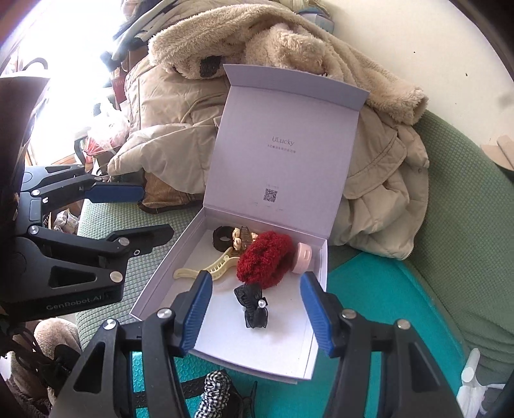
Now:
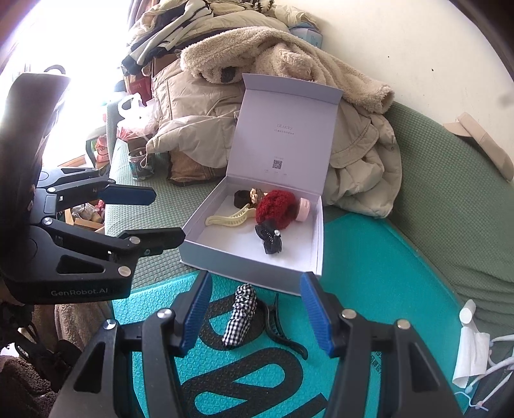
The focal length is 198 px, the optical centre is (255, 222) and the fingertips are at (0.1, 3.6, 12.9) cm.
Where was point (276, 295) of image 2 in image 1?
[255, 383]
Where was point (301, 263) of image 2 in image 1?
[292, 338]
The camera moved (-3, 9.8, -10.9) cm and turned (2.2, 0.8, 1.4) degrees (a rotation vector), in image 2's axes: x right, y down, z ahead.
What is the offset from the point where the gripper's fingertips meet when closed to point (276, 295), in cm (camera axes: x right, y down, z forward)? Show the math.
In image 1: (255, 383)
Lens distortion: too large to triangulate
Estimated depth ≈ 28.5 cm
Right of the camera ≈ 3.3 cm
Down from the camera ≈ 11.0 cm
Offset = (right, down, depth) - fingertips = (3.3, 11.0, 28.5) - (0.1, 3.6, 12.9) = (3.2, 7.4, 15.6) cm
Would the fingertips close on that exact spot? no
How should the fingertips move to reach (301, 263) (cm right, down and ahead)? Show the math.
In image 1: (292, 338)
Lens distortion: too large to triangulate
Estimated depth ≈ 34.7 cm
Right of the camera ≈ 8.4 cm
Down from the camera ≈ 7.4 cm
Offset = (right, down, depth) - fingertips = (8.4, 7.4, 34.7) - (0.1, 3.6, 12.9) = (8.3, 3.8, 21.8) cm
Would the fingertips close on that exact spot? no
